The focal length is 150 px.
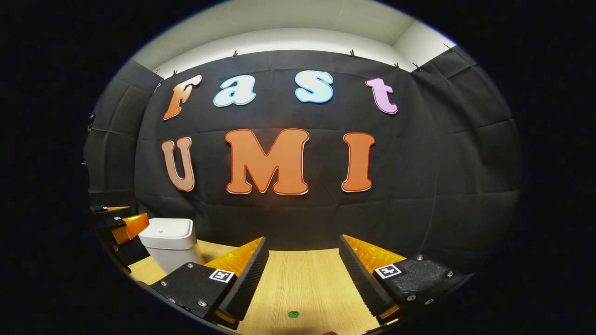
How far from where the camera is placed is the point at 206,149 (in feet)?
1.909

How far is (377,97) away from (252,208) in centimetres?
93.8

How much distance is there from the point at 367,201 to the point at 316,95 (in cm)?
63.4

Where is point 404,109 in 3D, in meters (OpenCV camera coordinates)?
(0.675, -0.450, 0.697)

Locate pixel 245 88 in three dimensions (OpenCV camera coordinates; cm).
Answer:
(-26.2, -46.8, 59.8)

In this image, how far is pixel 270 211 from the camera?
62.4 cm

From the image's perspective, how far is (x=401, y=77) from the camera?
2.280 ft

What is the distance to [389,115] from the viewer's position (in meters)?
0.685

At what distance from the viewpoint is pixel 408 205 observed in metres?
0.659

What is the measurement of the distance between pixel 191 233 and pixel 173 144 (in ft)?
1.667

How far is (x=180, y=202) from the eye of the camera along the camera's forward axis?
56.6 cm

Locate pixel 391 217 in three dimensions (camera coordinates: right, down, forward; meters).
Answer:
(0.502, 0.285, 0.666)

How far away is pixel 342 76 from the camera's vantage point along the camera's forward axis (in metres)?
0.653

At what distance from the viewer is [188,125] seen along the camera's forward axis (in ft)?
1.835

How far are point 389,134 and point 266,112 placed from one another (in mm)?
637

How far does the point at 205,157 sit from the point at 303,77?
0.658 metres

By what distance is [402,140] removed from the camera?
68.5cm

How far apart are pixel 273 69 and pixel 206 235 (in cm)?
105.3
